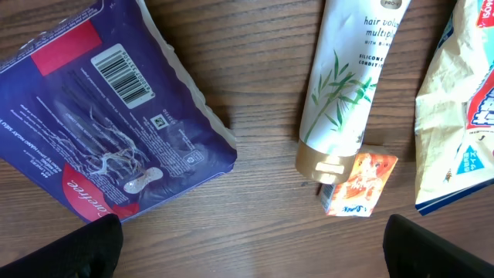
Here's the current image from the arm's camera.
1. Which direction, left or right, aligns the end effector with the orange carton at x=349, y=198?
right
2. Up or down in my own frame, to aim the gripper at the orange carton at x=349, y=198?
down
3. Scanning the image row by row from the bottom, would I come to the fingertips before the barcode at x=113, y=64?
yes
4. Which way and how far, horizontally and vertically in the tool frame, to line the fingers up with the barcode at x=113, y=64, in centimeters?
7.0 cm to the left, then 5.0 cm up
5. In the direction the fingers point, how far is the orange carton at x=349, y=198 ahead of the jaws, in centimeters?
approx. 12.5 cm
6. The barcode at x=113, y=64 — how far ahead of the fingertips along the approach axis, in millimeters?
approx. 65 mm
